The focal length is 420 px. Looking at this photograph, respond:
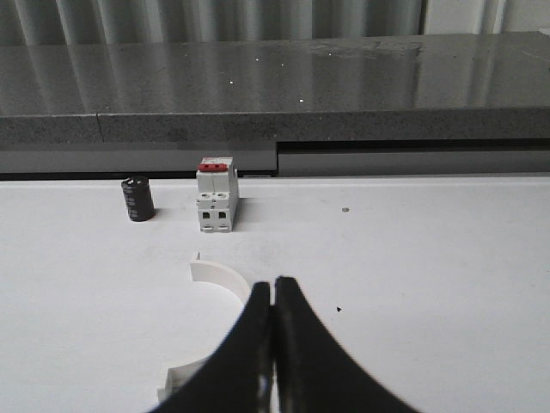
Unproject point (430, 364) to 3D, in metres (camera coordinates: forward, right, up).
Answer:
(0.307, 0.114, -0.121)

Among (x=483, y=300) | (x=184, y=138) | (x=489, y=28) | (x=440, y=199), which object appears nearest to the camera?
(x=483, y=300)

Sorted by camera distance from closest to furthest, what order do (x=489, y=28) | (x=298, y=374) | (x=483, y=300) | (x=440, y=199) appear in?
(x=298, y=374) < (x=483, y=300) < (x=440, y=199) < (x=489, y=28)

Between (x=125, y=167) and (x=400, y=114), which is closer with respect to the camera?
(x=400, y=114)

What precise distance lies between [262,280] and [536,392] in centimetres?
22.5

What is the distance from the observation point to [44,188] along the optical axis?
1.918 ft

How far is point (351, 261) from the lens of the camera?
41.8cm

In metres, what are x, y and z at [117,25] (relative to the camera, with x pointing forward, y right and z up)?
(1.009, -0.366, 0.404)

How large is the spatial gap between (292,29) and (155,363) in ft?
2.801

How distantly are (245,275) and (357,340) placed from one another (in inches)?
4.88

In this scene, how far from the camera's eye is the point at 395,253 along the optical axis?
426 millimetres

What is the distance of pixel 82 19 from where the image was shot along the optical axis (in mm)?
1014

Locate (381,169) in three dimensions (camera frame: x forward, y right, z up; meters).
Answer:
(0.584, 0.150, 0.038)

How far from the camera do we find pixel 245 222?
489mm

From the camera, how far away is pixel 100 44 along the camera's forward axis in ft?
3.379

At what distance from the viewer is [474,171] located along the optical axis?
0.577 meters

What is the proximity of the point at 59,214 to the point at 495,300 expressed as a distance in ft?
1.573

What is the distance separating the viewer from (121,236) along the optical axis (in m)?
0.473

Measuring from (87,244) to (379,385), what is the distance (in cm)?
45.2

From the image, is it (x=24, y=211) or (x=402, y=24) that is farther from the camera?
(x=402, y=24)

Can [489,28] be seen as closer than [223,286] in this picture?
No

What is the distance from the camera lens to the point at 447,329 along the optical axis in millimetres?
336

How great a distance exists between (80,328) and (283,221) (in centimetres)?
23.2
